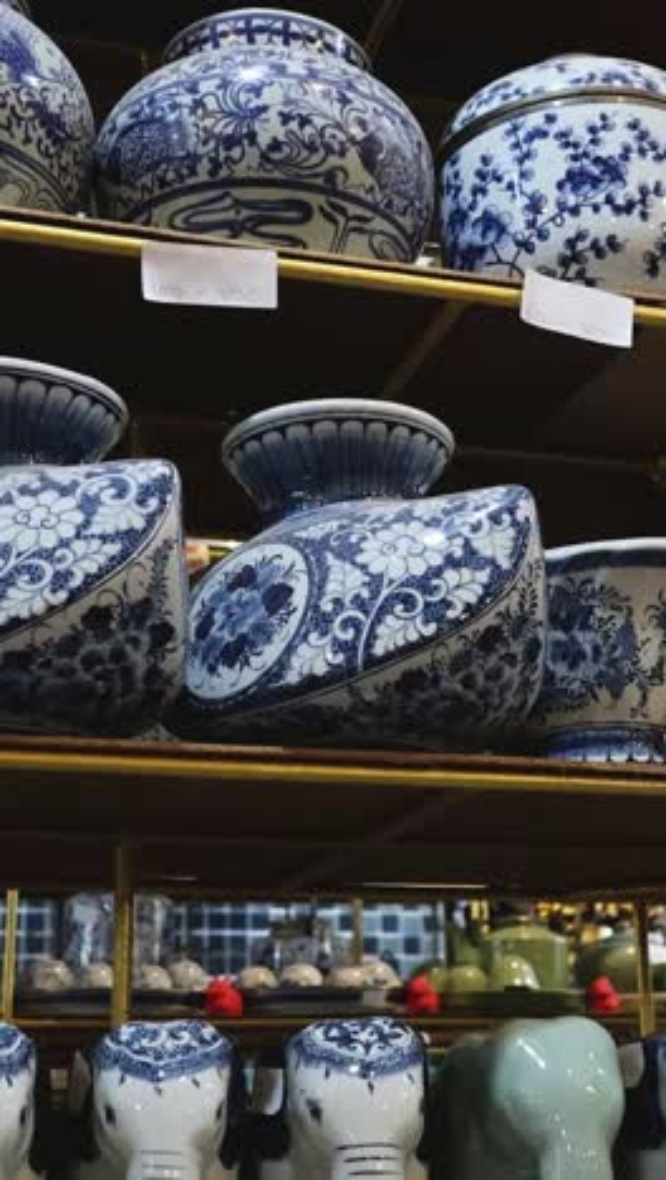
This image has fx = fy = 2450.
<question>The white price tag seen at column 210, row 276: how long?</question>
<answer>0.09 m.</answer>
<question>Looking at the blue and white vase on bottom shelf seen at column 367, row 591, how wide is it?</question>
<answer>0.24 m.</answer>
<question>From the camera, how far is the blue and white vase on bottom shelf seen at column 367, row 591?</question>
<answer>1.58 m.</answer>
